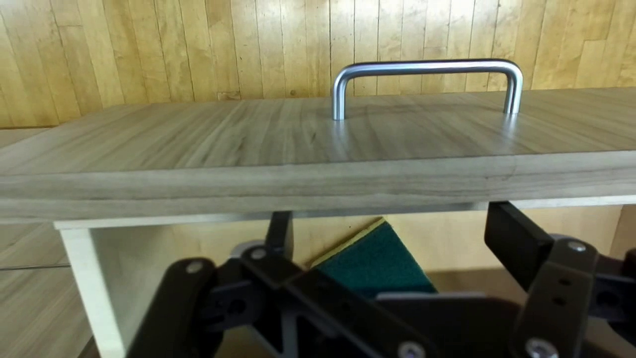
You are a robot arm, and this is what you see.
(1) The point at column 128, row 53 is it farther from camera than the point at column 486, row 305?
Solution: Yes
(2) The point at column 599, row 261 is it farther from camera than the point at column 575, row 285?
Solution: Yes
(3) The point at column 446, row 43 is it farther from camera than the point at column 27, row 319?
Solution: Yes
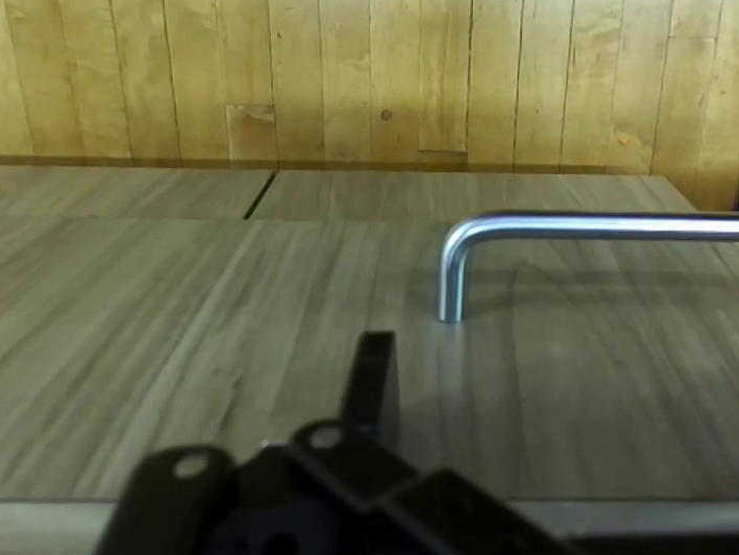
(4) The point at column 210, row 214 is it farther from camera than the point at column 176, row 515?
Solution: Yes
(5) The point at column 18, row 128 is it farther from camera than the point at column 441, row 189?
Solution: Yes
